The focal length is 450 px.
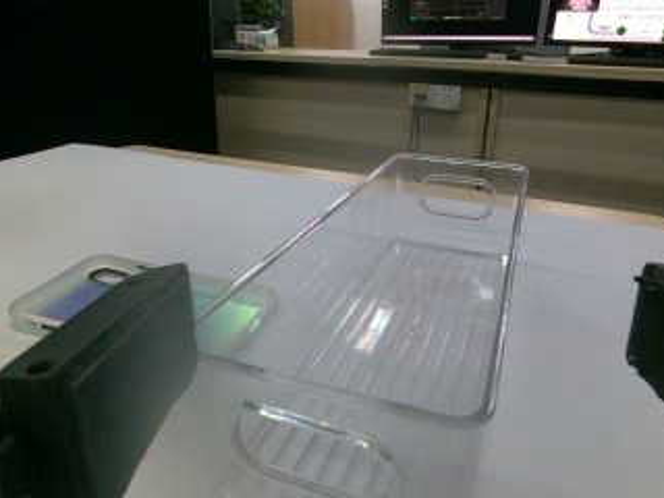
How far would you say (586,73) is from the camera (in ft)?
3.317

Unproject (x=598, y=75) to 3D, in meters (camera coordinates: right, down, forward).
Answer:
(0.617, -0.402, 0.987)

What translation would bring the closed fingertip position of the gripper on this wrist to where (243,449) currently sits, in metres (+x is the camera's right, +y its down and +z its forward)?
(-0.047, 0.060, 0.041)

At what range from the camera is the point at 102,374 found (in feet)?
0.204

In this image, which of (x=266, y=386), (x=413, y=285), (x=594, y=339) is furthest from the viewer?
(x=413, y=285)

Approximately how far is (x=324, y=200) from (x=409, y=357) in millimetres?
252

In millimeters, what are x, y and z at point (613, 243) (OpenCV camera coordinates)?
(233, -4, 354)

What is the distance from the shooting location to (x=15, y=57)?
1.120m

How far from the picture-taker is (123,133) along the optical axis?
53.99 inches

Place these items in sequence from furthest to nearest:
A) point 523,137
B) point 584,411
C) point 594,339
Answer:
point 523,137 → point 594,339 → point 584,411

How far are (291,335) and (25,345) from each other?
15.7 cm

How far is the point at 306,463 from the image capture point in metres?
0.184

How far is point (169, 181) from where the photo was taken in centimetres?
52.8

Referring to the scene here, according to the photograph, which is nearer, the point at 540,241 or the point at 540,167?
the point at 540,241

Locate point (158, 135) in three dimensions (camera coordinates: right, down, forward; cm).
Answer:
(-52.4, -34.5, 142.1)

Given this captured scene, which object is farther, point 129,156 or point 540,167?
point 540,167

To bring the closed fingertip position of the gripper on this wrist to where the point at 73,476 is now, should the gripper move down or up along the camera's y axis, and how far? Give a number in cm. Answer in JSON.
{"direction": "down", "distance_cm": 2.2}

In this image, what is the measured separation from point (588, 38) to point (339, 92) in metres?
0.881

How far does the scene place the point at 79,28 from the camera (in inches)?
48.23

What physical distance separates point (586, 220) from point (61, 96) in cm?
129.3

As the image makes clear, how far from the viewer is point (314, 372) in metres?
0.235

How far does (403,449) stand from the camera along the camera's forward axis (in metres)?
0.118

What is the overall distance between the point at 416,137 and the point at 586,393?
142.5cm

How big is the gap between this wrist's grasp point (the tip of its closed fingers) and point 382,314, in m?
0.171

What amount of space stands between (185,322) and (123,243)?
0.329 metres

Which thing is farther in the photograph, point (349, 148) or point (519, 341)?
point (349, 148)

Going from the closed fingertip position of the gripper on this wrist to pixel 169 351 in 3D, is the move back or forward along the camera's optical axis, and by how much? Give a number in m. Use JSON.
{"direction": "back", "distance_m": 0.030}
